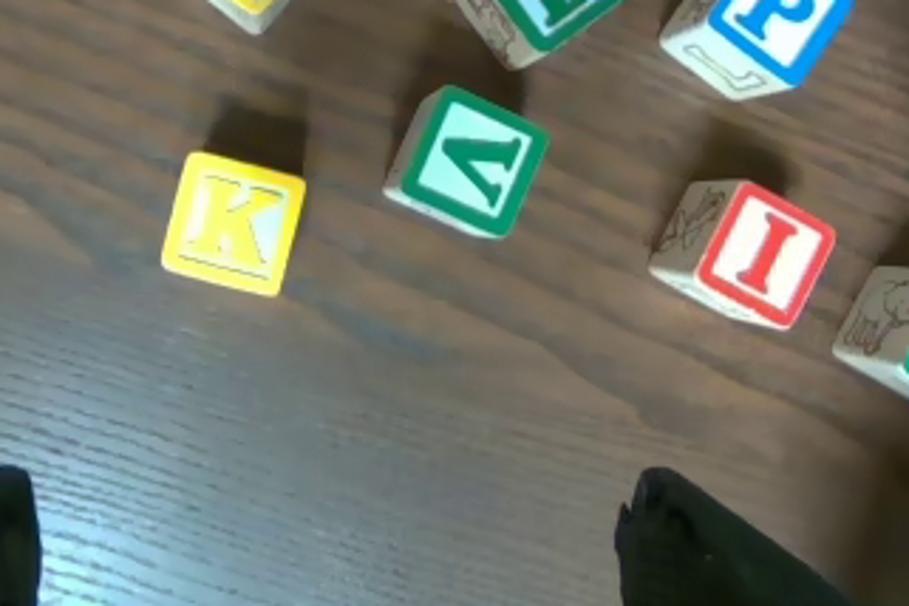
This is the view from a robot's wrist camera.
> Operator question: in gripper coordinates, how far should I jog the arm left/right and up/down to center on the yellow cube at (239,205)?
left: 2.0 centimetres; down: 2.9 centimetres
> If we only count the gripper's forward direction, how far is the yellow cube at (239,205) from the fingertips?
13.1 centimetres
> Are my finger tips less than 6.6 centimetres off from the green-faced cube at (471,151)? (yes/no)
no
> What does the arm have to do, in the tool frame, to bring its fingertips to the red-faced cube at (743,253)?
right: 10.8 centimetres; down: 4.4 centimetres; forward: 13.4 centimetres
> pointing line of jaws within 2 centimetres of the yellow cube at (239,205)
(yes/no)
no
